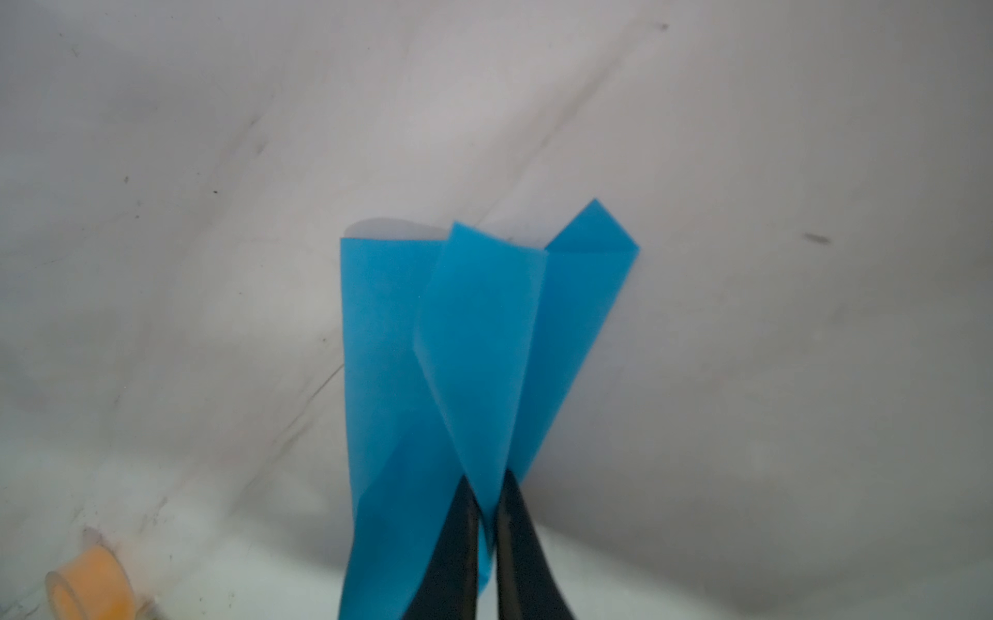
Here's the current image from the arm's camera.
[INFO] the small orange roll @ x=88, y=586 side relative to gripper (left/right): left
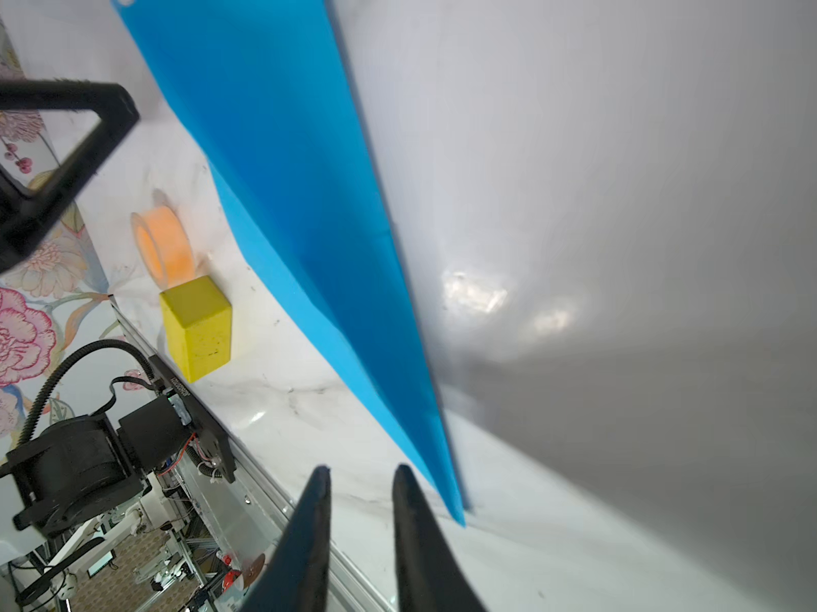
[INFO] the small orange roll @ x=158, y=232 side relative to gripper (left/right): left
